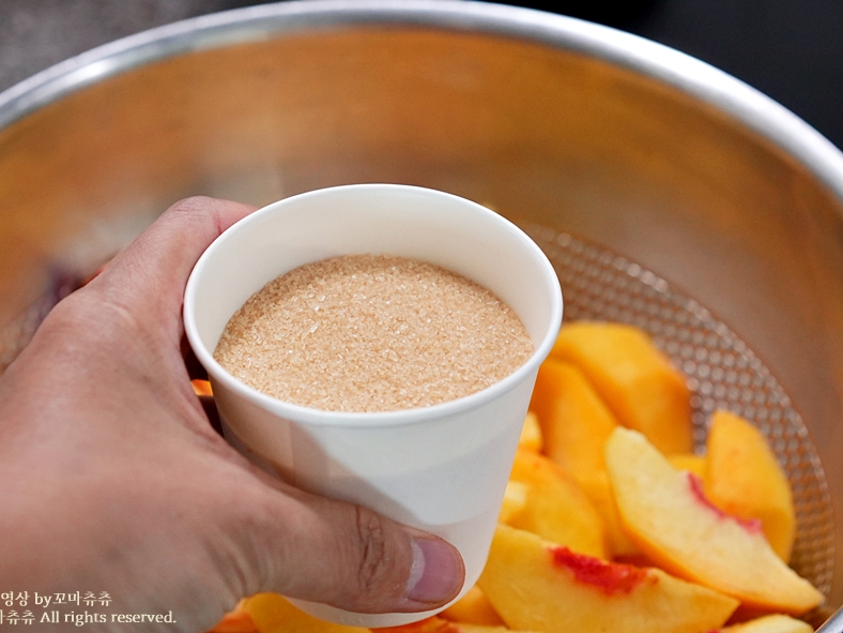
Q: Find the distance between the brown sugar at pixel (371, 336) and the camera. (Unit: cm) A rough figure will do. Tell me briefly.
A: The camera is 25 centimeters from the brown sugar at pixel (371, 336).
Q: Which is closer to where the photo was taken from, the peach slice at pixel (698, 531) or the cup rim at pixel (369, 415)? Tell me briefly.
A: The cup rim, I think.
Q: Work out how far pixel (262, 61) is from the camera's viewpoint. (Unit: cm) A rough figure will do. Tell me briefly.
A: It's 36 centimeters away.
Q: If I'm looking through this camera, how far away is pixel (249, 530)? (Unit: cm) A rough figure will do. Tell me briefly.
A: Its depth is about 23 centimeters.
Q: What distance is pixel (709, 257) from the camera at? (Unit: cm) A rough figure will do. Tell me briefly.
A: That's 36 centimeters.
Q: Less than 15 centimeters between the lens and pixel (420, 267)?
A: No.
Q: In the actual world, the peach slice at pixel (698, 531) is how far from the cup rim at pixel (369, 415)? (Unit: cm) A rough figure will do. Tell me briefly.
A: Best guess: 12 centimeters.
